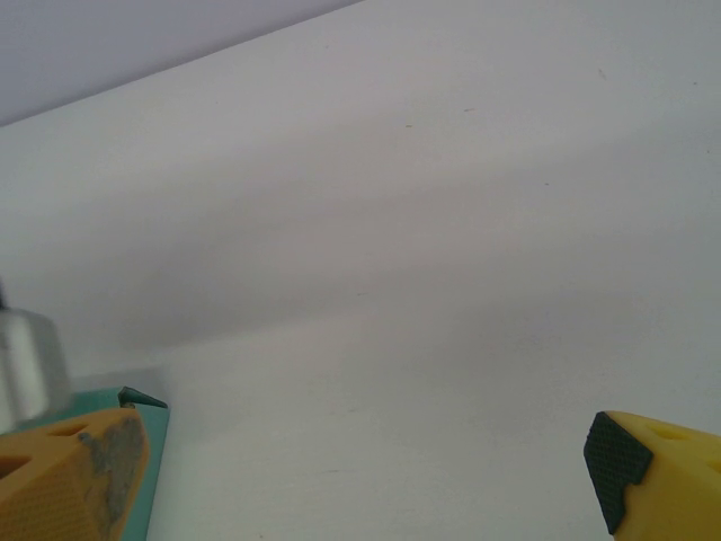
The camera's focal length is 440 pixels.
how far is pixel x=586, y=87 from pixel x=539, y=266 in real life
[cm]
17.0 cm
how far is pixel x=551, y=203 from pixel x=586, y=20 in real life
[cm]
20.5 cm
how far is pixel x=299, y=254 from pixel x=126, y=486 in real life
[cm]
26.2 cm
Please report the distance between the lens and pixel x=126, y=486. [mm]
89 mm
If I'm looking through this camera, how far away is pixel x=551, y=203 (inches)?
11.9 in
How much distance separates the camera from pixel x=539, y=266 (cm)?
28.2 cm
